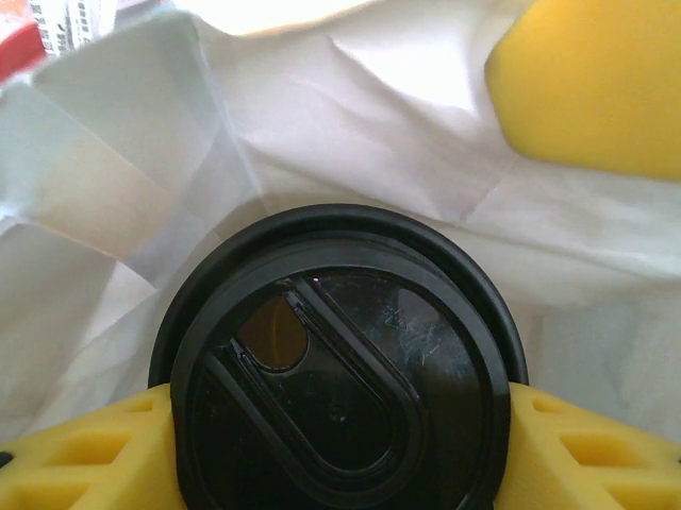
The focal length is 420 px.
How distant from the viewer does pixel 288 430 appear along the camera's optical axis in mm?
83

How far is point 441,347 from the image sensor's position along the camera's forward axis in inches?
3.32

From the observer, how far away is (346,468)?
8.4cm

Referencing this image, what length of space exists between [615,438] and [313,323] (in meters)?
0.056

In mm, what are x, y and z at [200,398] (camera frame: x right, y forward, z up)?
(-26, 81, -28)

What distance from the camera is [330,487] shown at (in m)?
0.082

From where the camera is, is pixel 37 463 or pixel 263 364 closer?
pixel 37 463

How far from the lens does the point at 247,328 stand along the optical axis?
0.277 ft

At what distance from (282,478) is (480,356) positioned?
1.80 inches

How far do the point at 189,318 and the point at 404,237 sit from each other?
0.051 meters

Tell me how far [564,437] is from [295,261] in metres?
0.056

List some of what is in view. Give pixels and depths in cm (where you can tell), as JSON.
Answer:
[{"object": "paper bag", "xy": [352, 137]}, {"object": "coffee cup", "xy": [342, 360], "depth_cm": 8.4}]

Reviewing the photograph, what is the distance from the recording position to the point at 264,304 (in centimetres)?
8.4

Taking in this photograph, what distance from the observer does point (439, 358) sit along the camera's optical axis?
0.084 meters

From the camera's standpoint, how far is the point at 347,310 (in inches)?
3.32

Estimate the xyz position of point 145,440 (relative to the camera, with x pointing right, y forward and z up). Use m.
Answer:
(-0.032, 0.070, -0.031)
